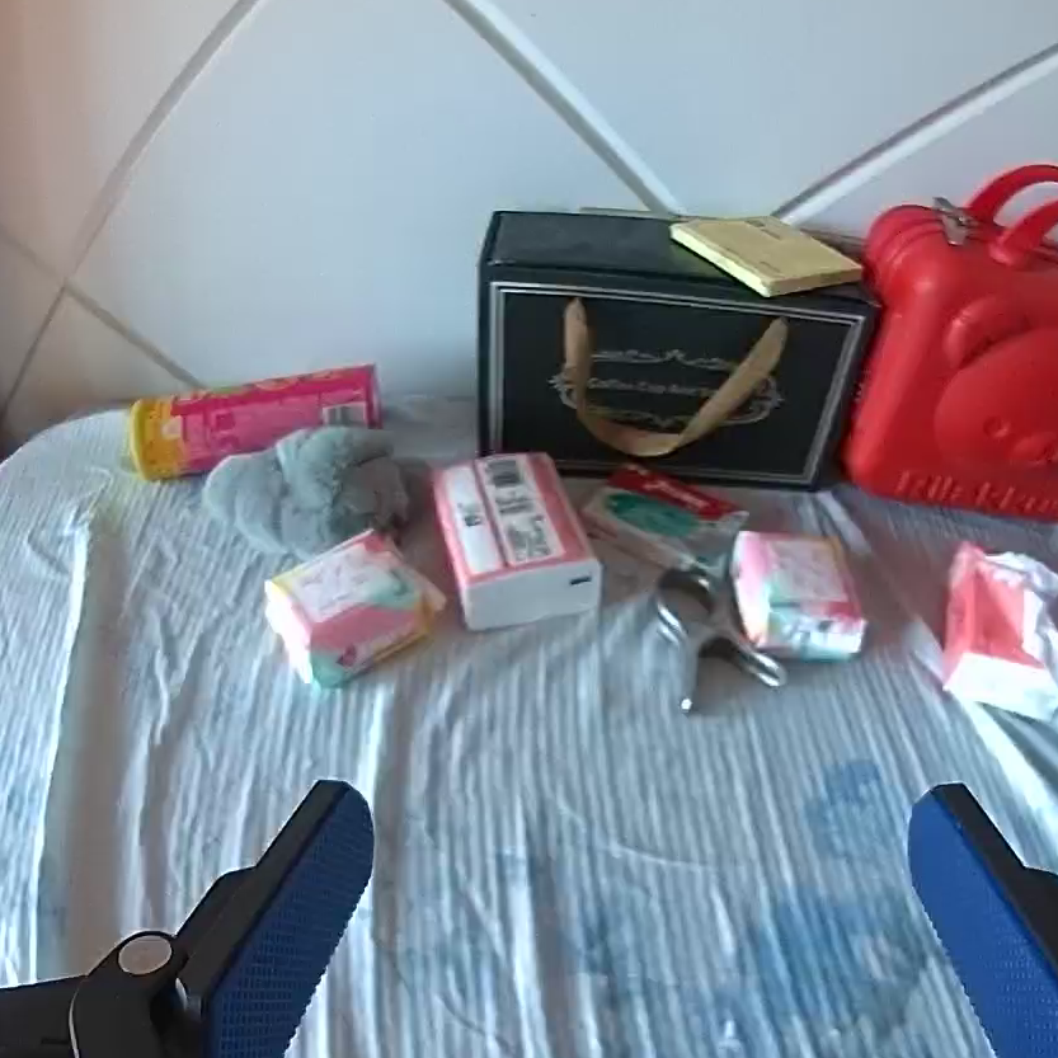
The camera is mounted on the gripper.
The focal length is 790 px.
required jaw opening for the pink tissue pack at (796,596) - 0.081 metres
